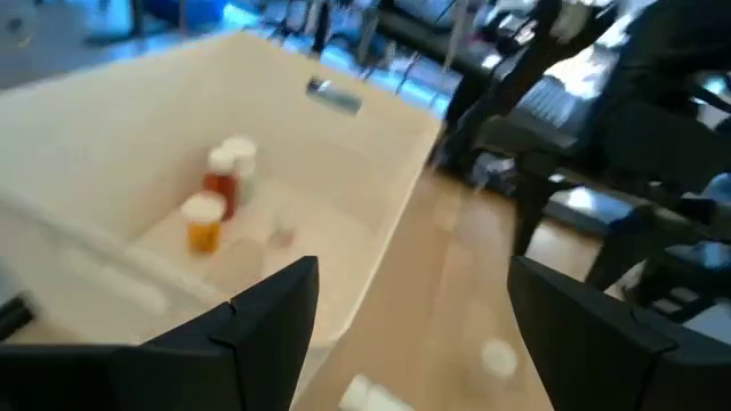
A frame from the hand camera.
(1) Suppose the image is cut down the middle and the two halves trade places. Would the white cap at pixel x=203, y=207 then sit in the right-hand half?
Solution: Yes
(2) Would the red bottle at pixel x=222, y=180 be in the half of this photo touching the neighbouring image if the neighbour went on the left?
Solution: Yes
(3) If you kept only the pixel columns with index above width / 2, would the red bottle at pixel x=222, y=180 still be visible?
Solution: No
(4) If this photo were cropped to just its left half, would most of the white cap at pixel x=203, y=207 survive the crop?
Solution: Yes
